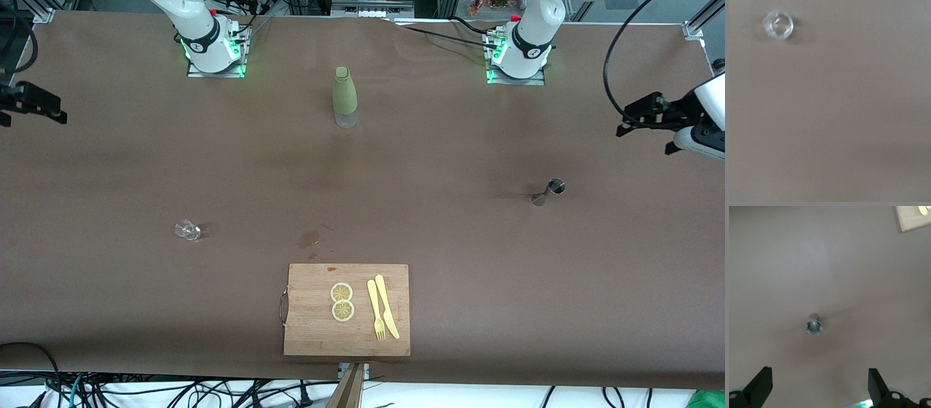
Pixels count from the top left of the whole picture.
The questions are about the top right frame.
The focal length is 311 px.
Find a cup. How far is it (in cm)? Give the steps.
Position in the image: (778, 24)
Edge pixels: (762, 25), (793, 25)
Size in the image = 793 - 762 = 31 px
Physical size ≈ 5.8 cm
Depth = focal length · physical size / size in the image = 311 · 5.8 / 31 = 58.2 cm
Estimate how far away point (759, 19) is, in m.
0.59
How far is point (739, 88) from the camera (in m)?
0.62
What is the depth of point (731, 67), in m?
0.61
